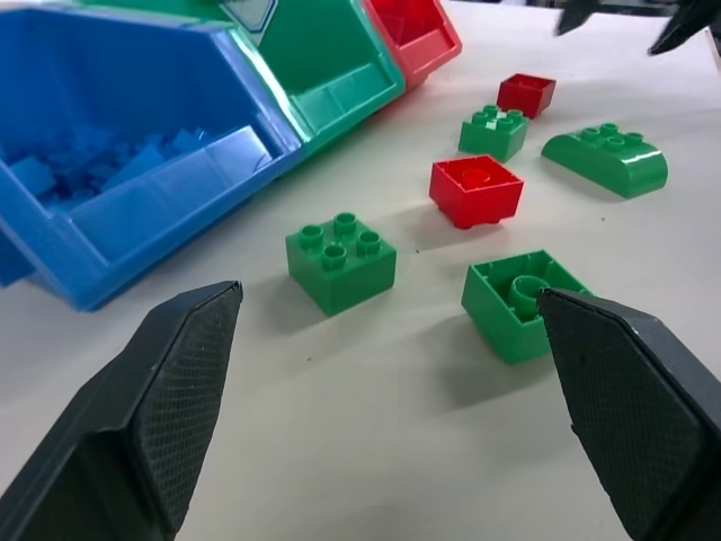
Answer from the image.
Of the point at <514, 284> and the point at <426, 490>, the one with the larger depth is the point at <514, 284>.
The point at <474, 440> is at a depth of 4.9 inches.
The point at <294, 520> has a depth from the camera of 4.2 inches.
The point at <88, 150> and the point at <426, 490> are 9.3 inches apart.
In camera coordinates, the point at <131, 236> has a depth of 5.8 inches.
